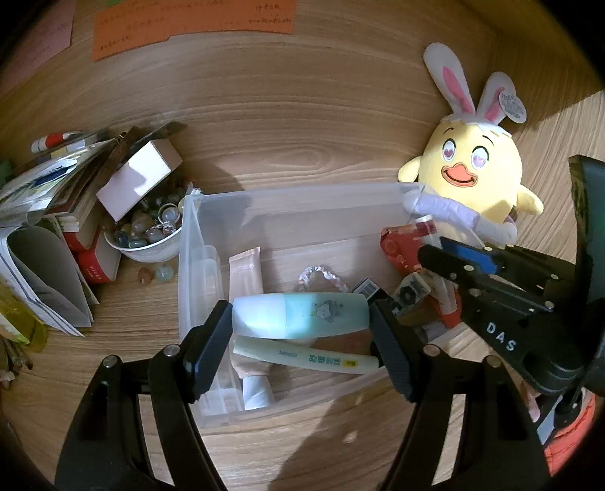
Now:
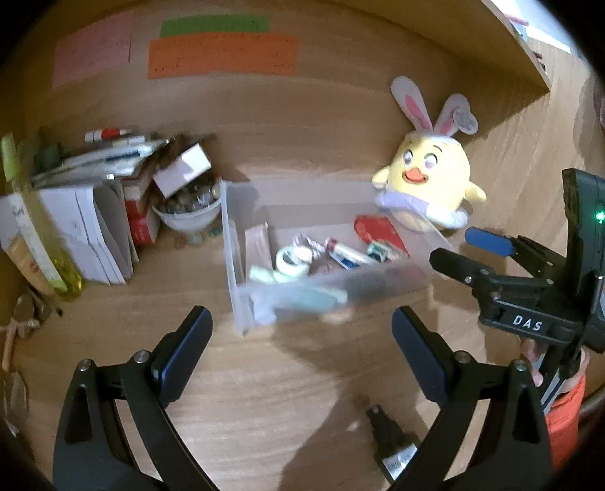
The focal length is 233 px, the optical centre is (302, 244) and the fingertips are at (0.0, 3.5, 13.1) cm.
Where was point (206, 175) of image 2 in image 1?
[171, 181]
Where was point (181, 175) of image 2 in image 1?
[131, 189]
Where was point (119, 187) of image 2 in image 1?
[53, 218]
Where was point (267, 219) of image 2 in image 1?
[261, 236]
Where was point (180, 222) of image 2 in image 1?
[138, 253]
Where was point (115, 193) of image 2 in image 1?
[48, 228]
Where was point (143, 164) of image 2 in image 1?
[74, 184]
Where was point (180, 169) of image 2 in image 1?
[129, 180]
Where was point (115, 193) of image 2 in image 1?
[47, 229]
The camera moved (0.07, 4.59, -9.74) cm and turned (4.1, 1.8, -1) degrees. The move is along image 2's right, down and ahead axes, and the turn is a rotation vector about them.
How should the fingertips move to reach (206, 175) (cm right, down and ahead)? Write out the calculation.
Match in image 1: (171, 181)
Lens distortion: too large to triangulate
Depth ≈ 30.8 cm
Right of the camera ≈ -13.9 cm
Down from the camera ≈ -10.1 cm
Offset = (right, down, depth) - fingertips = (-13.9, -10.1, 30.8) - (0.0, 3.5, 13.1) = (-13.9, -13.6, 17.7) cm
Would closing now pinch that exact spot? no
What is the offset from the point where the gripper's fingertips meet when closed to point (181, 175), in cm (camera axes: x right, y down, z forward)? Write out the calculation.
Match in image 1: (131, 189)
Lens distortion: too large to triangulate
Depth ≈ 24.8 cm
Right of the camera ≈ -14.8 cm
Down from the camera ≈ -8.5 cm
Offset = (right, down, depth) - fingertips = (-14.8, -8.5, 24.8) - (0.0, 3.5, 13.1) = (-14.8, -12.0, 11.7) cm
Would closing now pinch that exact spot? no
